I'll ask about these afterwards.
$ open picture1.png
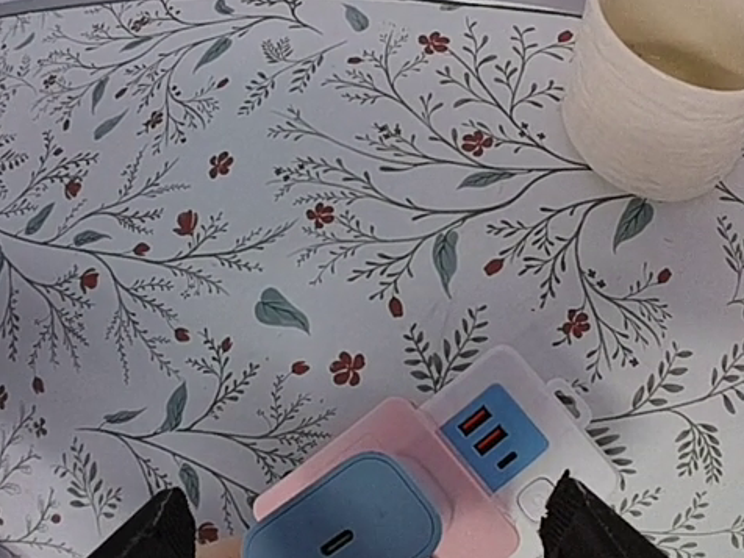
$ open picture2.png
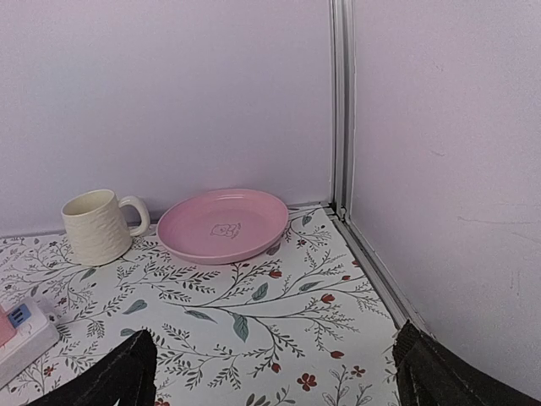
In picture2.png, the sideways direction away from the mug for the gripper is right.
